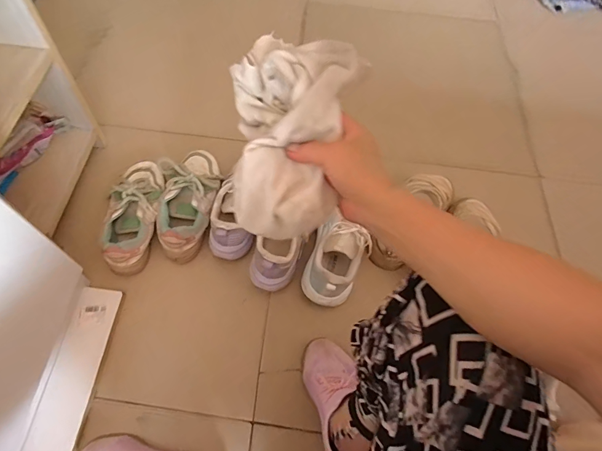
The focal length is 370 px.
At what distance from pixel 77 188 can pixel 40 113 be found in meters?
0.17

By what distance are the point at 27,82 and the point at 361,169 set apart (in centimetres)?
61.0

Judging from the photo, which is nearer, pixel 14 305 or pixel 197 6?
pixel 14 305

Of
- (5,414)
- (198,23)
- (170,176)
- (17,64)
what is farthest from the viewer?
(198,23)

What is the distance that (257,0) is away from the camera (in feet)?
4.26

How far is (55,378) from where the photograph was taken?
0.60 metres

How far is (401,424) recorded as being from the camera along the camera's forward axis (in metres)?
0.34

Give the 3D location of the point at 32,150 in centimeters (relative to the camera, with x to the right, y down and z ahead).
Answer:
(-56.6, -15.9, 71.4)

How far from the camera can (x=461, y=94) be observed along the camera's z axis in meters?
1.06

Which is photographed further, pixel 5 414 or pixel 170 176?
pixel 170 176

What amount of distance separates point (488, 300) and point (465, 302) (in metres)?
0.02

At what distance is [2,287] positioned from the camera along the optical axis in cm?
49.9

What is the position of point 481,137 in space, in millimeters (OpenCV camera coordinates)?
(481, -237, 1047)

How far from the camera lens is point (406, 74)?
43.84 inches

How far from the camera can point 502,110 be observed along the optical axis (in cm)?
103.9

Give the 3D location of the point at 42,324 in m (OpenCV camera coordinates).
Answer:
(-0.423, 0.162, 0.554)

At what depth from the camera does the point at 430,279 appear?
318 millimetres

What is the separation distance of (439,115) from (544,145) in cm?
27.2

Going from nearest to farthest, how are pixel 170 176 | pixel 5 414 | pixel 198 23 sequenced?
pixel 5 414, pixel 170 176, pixel 198 23

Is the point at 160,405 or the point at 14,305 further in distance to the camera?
the point at 160,405

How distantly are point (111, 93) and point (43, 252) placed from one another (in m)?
0.75

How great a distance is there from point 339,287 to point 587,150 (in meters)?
0.75

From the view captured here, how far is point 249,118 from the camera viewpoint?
0.38m
